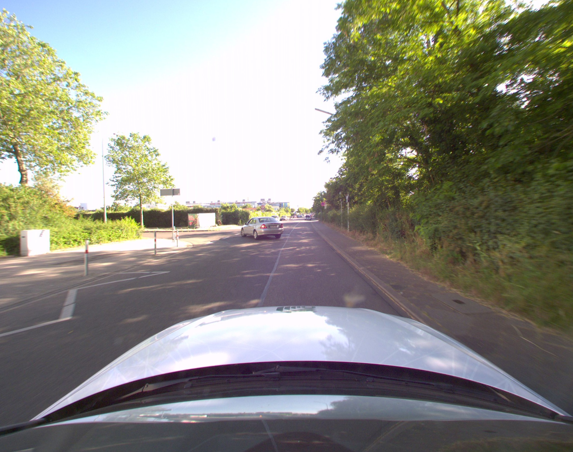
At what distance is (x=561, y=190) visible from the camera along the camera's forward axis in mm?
3197

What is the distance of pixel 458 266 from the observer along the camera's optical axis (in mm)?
4955

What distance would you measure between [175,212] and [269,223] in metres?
26.3

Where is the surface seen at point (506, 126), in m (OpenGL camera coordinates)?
(3.71, 1.66, -3.86)

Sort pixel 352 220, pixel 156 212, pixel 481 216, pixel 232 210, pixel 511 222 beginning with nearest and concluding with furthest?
pixel 511 222, pixel 481 216, pixel 352 220, pixel 156 212, pixel 232 210

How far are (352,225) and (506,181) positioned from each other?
1077 cm

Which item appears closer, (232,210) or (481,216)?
(481,216)

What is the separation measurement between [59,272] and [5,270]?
1797 mm

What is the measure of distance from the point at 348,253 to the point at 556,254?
574cm

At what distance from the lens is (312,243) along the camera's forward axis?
12.0 meters

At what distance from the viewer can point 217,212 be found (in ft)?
116

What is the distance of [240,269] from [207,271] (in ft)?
2.95

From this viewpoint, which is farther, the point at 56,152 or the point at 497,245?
the point at 56,152

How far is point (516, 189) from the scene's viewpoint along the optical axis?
4043 millimetres

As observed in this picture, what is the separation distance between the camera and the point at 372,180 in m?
12.9

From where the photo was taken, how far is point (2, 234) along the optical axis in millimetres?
10058

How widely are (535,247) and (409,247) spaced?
3657mm

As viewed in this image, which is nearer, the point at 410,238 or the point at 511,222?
the point at 511,222

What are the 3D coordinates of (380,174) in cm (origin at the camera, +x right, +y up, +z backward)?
(421, 230, -1055)

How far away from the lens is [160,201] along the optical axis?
1126 inches

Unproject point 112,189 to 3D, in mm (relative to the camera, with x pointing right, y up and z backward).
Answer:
(-19509, 4057, -27414)

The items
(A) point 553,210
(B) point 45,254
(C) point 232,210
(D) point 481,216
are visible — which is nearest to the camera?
(A) point 553,210

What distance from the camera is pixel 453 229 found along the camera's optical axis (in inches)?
200
